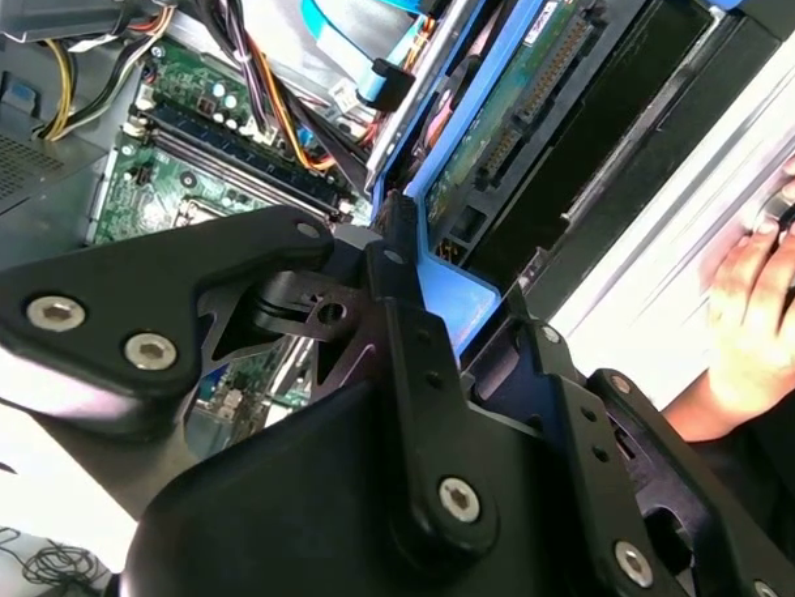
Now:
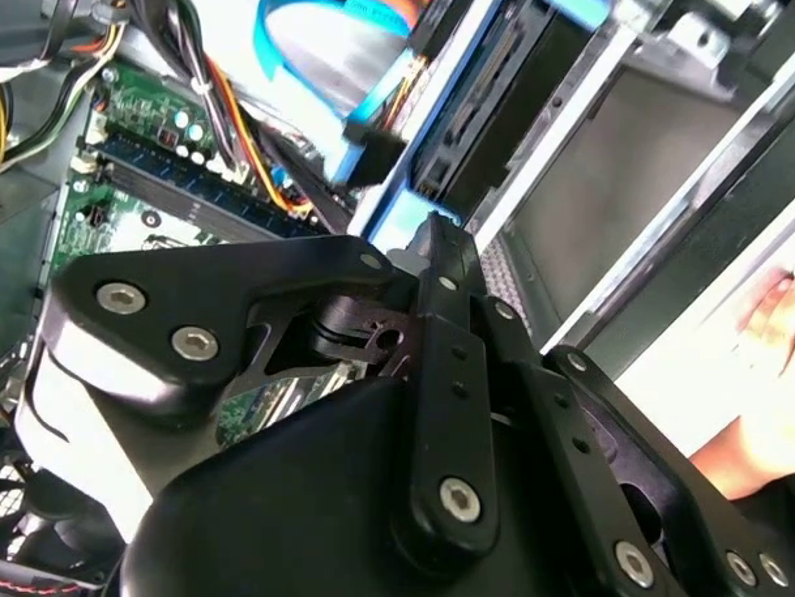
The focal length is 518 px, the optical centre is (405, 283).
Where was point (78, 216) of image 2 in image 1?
[126, 176]
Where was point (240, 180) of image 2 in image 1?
[269, 142]
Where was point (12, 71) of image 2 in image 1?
[88, 43]
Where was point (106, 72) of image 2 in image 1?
[155, 49]
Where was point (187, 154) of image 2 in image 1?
[222, 120]
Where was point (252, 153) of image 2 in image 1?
[283, 117]
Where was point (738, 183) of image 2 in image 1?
[665, 119]
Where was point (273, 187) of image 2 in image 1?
[298, 146]
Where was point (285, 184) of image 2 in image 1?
[308, 145]
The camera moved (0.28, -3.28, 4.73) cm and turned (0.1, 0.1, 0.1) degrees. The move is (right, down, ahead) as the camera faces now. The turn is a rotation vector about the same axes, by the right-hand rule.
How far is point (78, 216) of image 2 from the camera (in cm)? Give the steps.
In image 1: (126, 176)
Lens distortion: small
With the camera's turn undone = (126, 176) rotated by (-0.1, -0.1, -0.1) degrees = (125, 177)
Disparity in x = 125 - 78 = 47 px
Pixels from centre = 125 - 405 = -280 px
Depth = (focal length * move right - pixels from centre * move ahead) / disparity = (518 * 0.28 - (-280) * 4.73) / 47 = (145.04 - (-1324.4)) / 47 = 1469.44 / 47 = 31.3 cm
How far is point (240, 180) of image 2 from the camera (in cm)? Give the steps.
In image 1: (269, 142)
Lens distortion: small
With the camera's turn undone = (269, 142) rotated by (-0.1, -0.1, -0.1) degrees = (268, 143)
Disparity in y = 143 - 180 = -37 px
Pixels from centre = 143 - 283 = -140 px
Depth = (focal length * move down - pixels from centre * move ahead) / disparity = (518 * (-3.28) - (-140) * 4.73) / (-37) = (-1699.04 - (-662.2)) / (-37) = -1036.84 / (-37) = 28.0 cm
